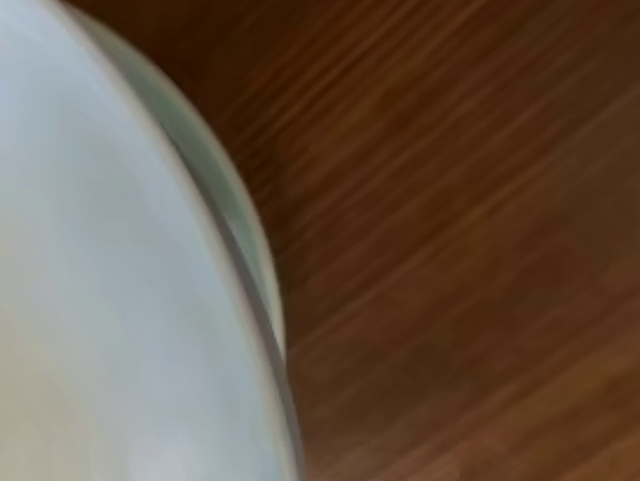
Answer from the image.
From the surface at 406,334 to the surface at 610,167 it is 0.07 meters.
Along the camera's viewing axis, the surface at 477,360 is 0.20 meters out.
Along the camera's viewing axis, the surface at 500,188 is 0.19 meters out.
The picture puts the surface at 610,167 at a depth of 0.19 meters.
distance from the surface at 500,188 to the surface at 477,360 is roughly 0.05 meters
